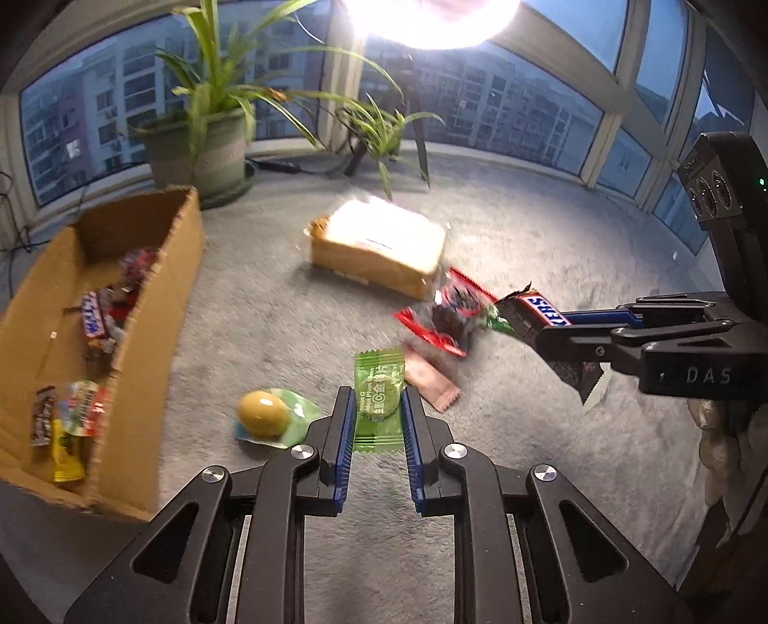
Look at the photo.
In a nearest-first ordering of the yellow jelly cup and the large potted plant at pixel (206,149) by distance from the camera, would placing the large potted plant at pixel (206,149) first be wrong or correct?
Wrong
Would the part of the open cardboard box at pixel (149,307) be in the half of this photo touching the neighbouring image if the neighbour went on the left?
Yes
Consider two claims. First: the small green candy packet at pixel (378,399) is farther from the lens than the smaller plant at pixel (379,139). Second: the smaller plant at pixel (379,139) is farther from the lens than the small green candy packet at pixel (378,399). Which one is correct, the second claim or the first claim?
The second claim
